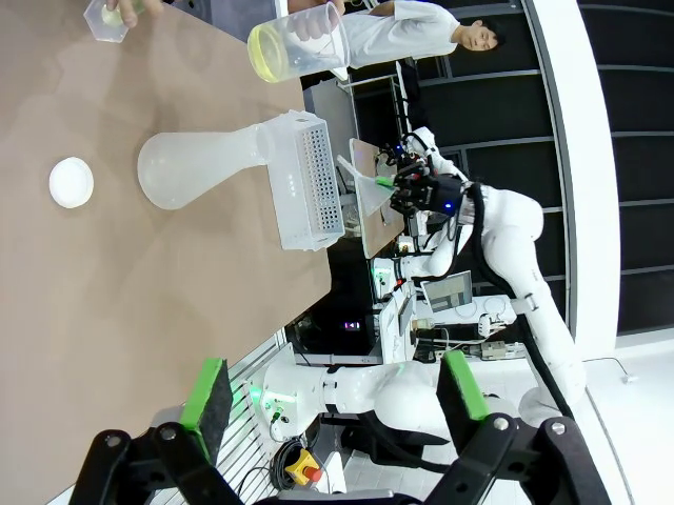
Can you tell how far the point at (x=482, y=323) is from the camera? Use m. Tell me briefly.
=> About 2.91 meters from the camera.
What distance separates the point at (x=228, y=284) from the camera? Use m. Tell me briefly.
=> Approximately 0.59 meters.
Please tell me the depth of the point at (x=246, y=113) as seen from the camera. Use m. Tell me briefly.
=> Somewhere near 0.68 meters.
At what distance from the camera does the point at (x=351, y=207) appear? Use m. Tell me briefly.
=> Somewhere near 2.12 meters.
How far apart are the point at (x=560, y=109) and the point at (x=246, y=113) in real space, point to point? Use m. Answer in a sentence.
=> It's about 4.40 meters.
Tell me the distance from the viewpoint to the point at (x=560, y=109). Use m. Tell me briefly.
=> 3.71 meters from the camera.
